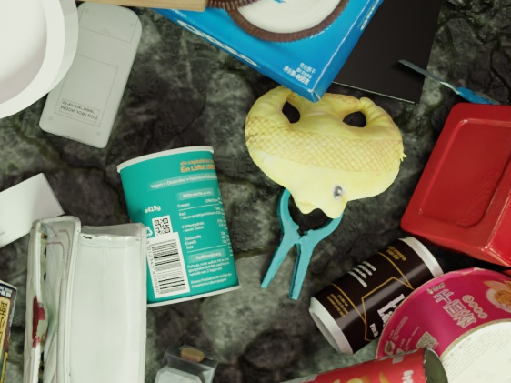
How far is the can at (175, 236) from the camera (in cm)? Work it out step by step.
Opposite edges: (161, 151), (194, 299)
Physical span across the view ≈ 15.3 cm
Span in the image = √((194 - 161)² + (299 - 151)²) = 152 px
Focal length ≈ 830 px
Depth = focal length × physical span / span in the image = 830 × 15.3 / 152 = 83.5 cm
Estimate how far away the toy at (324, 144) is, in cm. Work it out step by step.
Opposite edges: (246, 147), (404, 147)
Physical span across the view ≈ 16.3 cm
Span in the image = 404 - 246 = 158 px
Depth = focal length × physical span / span in the image = 830 × 16.3 / 158 = 85.6 cm
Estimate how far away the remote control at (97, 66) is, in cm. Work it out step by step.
Opposite edges: (114, 5), (71, 139)
Physical span across the view ≈ 15.1 cm
Span in the image = √((114 - 71)² + (139 - 5)²) = 141 px
Depth = focal length × physical span / span in the image = 830 × 15.1 / 141 = 88.9 cm
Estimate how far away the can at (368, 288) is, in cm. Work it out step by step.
Opposite edges: (321, 333), (434, 255)
Physical span across the view ≈ 14.1 cm
Span in the image = √((434 - 321)² + (333 - 255)²) = 137 px
Depth = focal length × physical span / span in the image = 830 × 14.1 / 137 = 85.4 cm
